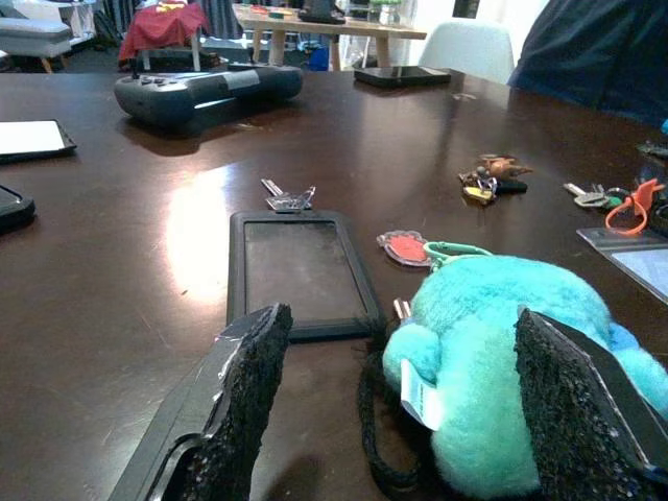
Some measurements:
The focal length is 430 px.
Input: Where in the image do you see the plush toy, and how far from the camera (in cm)?
Output: column 501, row 356, 12 centimetres
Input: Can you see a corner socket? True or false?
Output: false
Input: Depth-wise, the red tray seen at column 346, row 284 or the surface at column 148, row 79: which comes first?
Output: red tray not visible
Input: Depth reading at the surface at column 89, row 268 in cm? A rough figure will do. Digits only.
Output: 20
